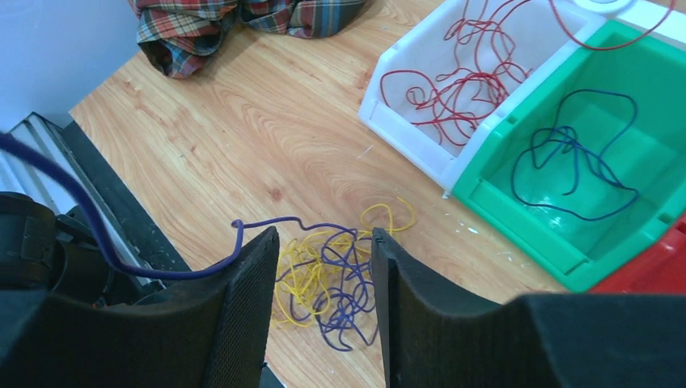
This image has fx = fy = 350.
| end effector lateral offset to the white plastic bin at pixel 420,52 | 8.2 cm to the right |
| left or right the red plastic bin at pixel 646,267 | right |
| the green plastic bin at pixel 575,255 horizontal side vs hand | right |
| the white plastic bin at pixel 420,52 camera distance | 32.9 cm |
